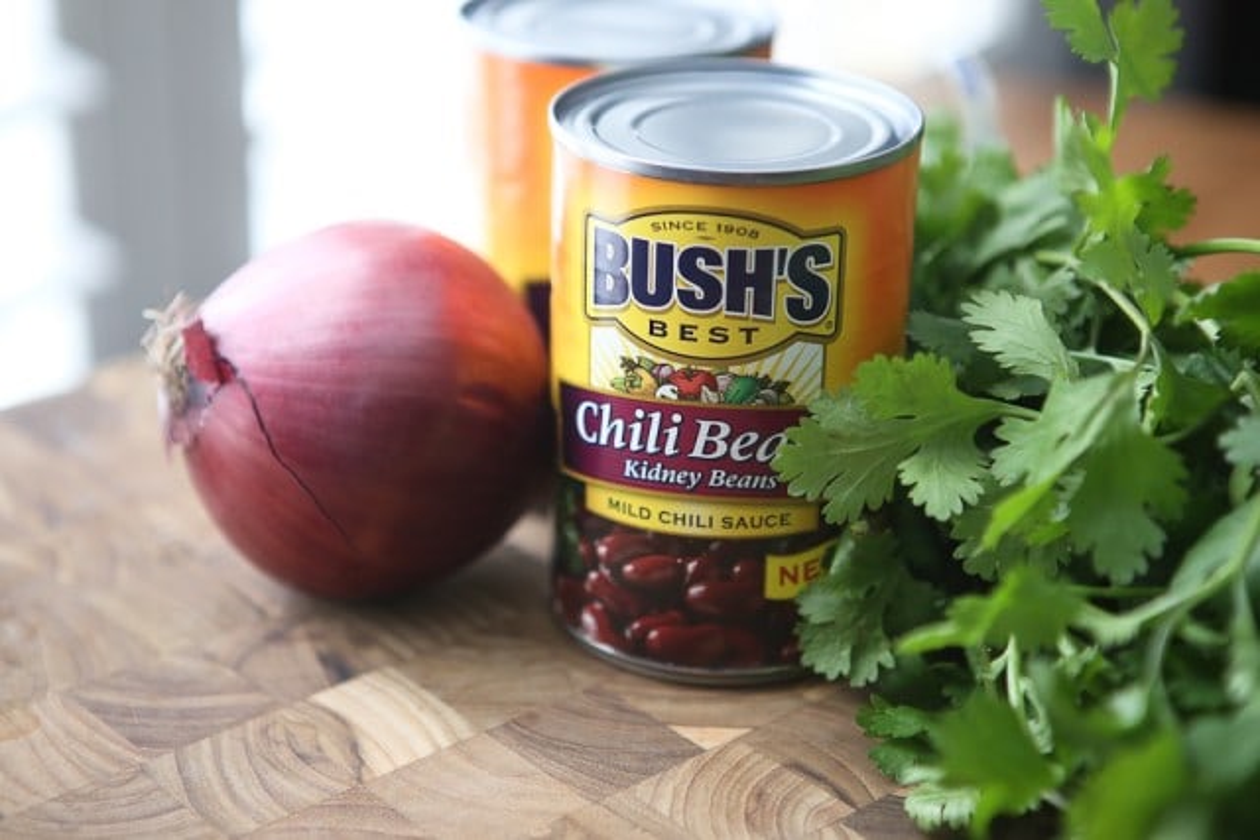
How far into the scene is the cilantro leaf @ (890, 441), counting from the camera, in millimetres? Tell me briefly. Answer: It's roughly 544 mm from the lens.
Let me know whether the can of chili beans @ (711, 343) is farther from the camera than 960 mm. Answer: no
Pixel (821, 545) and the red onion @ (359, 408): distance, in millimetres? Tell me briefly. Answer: Approximately 99 mm.
